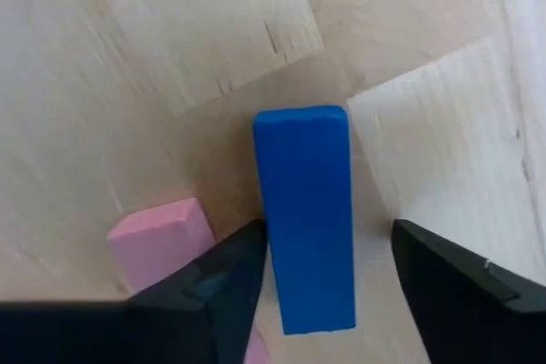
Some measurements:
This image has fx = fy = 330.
Pretend the robot grabs the pink block at pixel <159, 243> and brings it to the blue bar block at pixel <303, 212>. Does the gripper carry it left or right in the frame? right
Is the blue bar block at pixel <303, 212> more than 5 cm in width? nope
